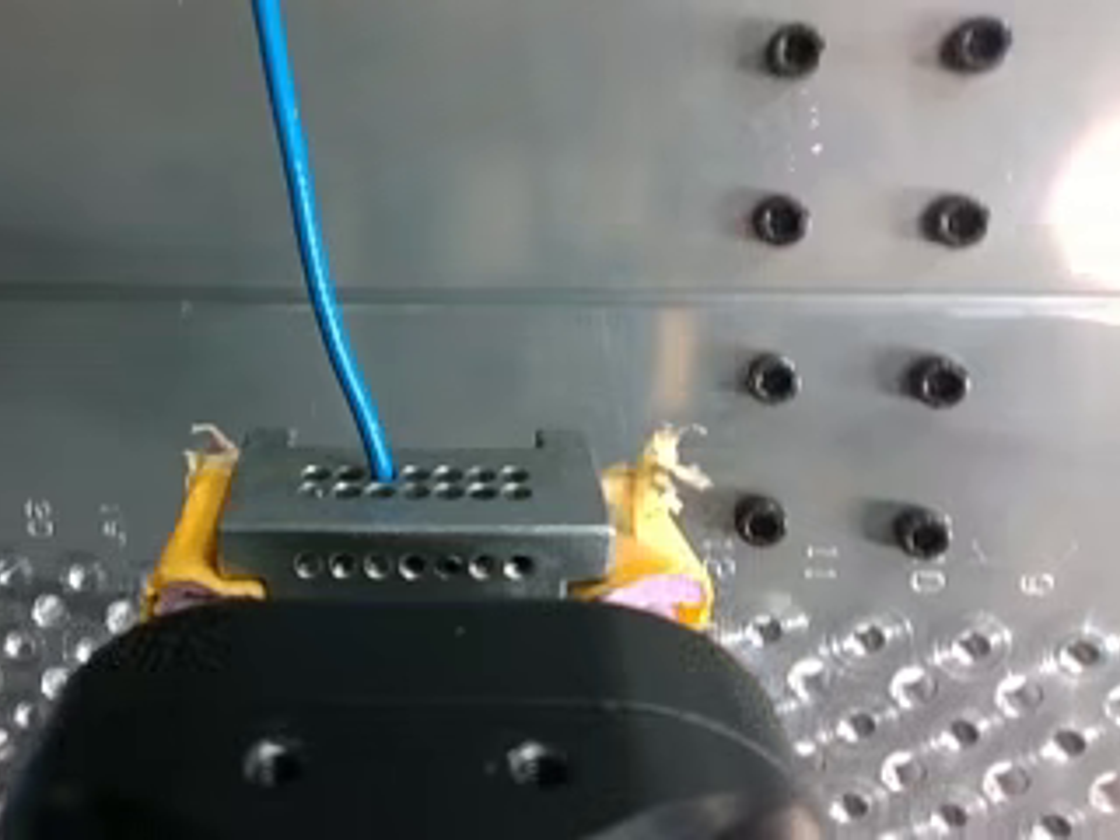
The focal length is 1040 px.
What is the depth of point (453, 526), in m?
0.114
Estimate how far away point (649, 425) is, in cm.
21.6
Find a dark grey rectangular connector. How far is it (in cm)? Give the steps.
Pixel: (488, 526)
Edges: (225, 514), (603, 514)
Apparent span = 603 - 225 = 378 px
Physical span ≈ 4.2 cm
Distance from the camera = focal length × physical span / apparent span = 1040 × 4.2 / 378 = 11.6 cm
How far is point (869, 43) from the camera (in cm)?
18.8
